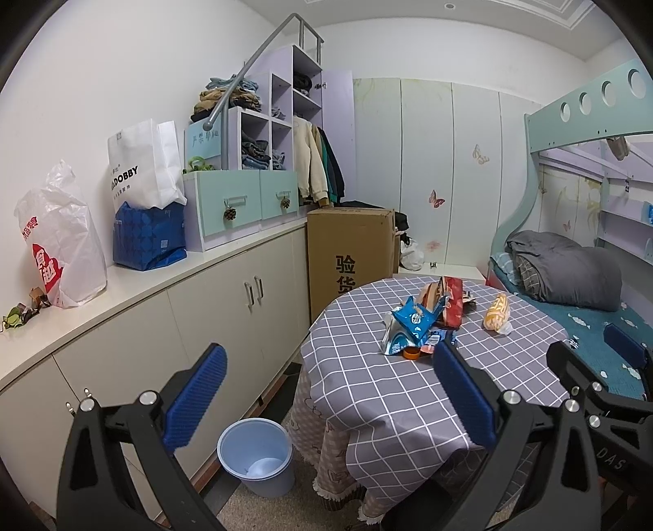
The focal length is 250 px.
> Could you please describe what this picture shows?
A wide-angle view of a room shows two black robotic grippers with blue pads in front of a table with snack packages on a checkered cloth, with cabinets, bags, shelves of clothes and a bed around it.
> Guess how far the light blue bin at (257,454) is from the lens. (in centimeters)
Roughly 76.5 cm.
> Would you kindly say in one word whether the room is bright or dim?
Bright
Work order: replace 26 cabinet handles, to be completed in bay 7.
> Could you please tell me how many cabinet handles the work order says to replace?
26 cabinet handles
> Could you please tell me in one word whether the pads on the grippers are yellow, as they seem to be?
Blue
